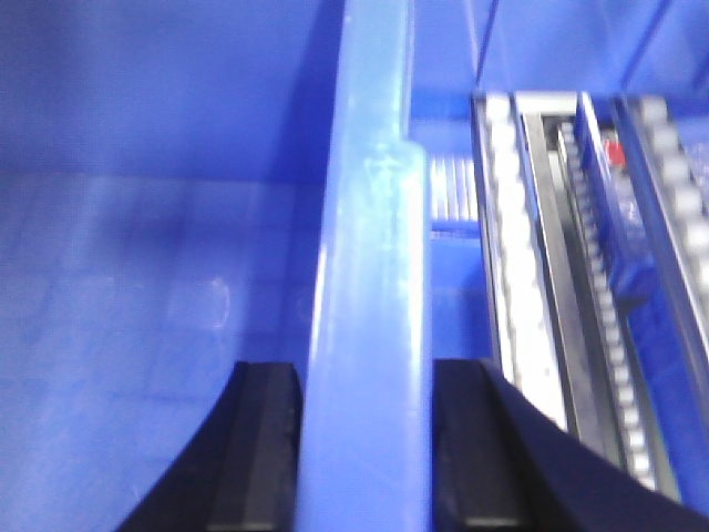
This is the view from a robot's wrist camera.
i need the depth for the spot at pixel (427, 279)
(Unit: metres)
Approx. 0.106 m.

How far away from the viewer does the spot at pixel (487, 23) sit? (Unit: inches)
Approx. 17.1 in.

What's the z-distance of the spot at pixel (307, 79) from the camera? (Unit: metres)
Approx. 0.238 m.

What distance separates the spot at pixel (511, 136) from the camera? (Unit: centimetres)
Approx. 51.6 cm.

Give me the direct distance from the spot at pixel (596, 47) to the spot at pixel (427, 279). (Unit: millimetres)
Approx. 444 mm.

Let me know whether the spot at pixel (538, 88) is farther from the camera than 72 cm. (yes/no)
No.

